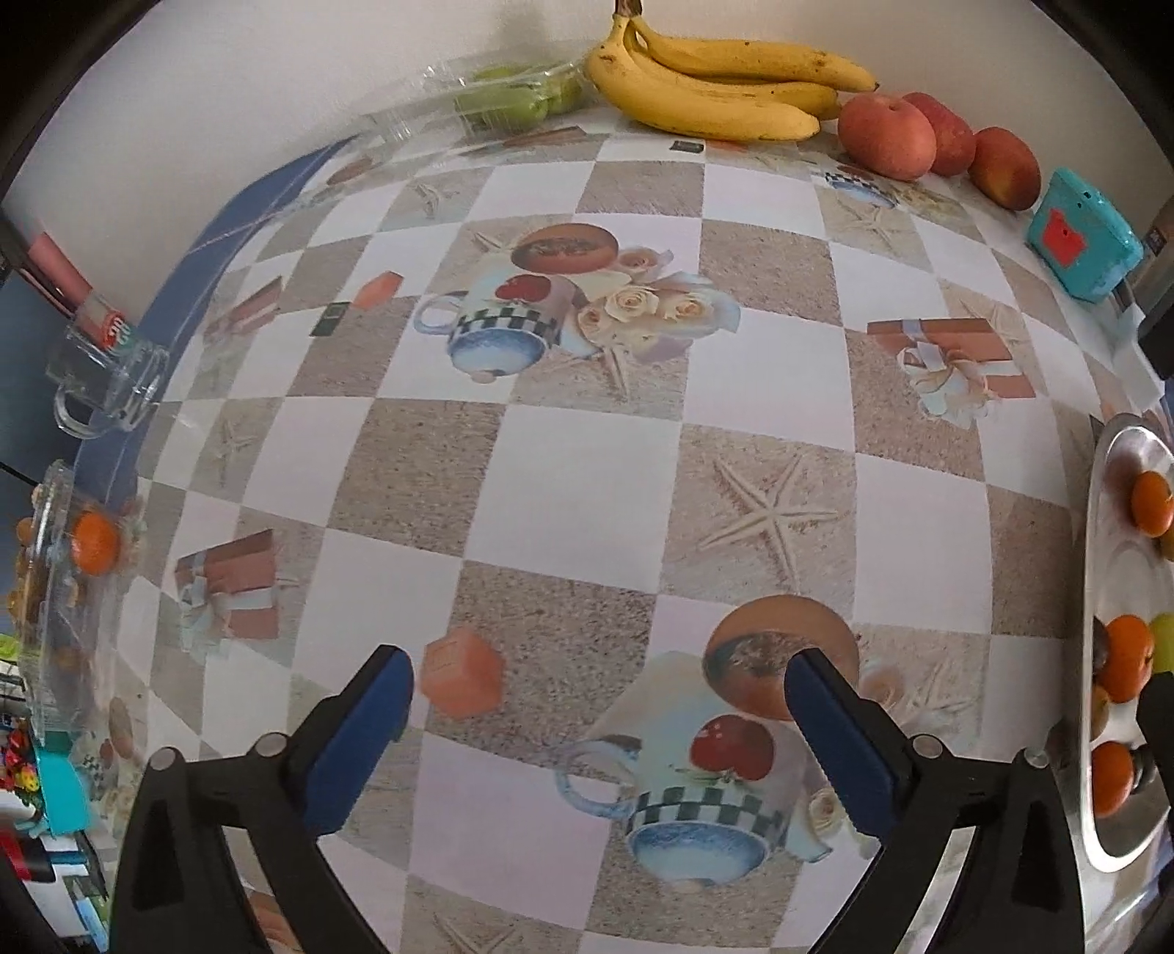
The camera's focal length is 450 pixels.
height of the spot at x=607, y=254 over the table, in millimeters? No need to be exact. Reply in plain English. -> It's 0 mm up.
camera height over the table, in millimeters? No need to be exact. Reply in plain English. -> The camera is at 142 mm.
